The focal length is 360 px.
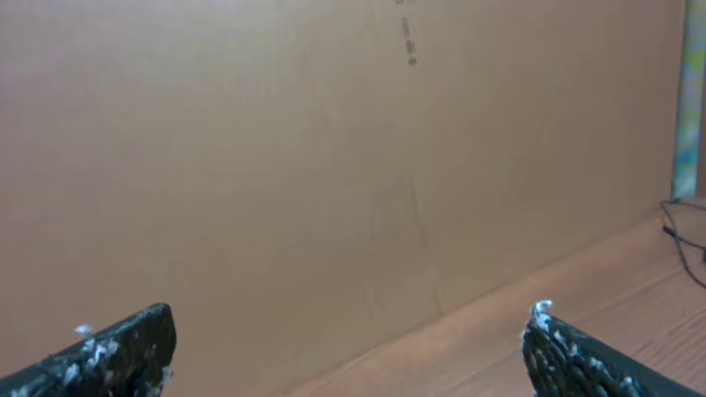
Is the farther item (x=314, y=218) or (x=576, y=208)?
(x=576, y=208)

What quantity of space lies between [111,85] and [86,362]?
0.558 m

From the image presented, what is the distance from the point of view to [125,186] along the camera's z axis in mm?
536

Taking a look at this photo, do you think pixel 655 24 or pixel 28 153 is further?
pixel 655 24

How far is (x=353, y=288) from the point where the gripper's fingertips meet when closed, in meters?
0.615

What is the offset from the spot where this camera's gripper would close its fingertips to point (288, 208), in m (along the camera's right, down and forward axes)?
(-0.113, -0.017, 0.523)

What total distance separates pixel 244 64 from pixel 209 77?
0.183ft

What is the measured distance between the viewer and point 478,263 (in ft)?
2.523

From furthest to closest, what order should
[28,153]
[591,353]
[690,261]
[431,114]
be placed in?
[690,261]
[431,114]
[28,153]
[591,353]

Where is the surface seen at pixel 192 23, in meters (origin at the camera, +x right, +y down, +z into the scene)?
(-0.232, -0.252, 0.510)

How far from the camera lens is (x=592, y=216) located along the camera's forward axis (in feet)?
2.741

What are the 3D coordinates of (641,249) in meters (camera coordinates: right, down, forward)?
(0.631, 0.111, 0.780)

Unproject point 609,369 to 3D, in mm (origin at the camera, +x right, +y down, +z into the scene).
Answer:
(46, 31, 65)

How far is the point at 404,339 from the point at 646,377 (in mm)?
729

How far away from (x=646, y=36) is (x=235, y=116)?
2.806 feet

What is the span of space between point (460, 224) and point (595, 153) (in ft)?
1.178

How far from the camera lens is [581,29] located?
0.700m

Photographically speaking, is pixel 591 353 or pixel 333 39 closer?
pixel 591 353

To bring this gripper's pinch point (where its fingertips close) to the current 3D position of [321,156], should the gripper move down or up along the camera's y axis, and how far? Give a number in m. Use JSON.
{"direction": "up", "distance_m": 0.107}

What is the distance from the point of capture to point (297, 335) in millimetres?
683

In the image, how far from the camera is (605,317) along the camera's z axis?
647mm

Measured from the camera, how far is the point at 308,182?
617mm

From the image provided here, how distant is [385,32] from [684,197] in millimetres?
898

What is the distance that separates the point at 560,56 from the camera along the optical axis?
27.64 inches

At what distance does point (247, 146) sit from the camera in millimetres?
573

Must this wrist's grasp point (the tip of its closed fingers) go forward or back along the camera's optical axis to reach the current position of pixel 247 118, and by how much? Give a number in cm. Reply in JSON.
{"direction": "forward", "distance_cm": 46.8}

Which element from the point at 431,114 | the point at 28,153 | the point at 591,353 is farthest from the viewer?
the point at 431,114
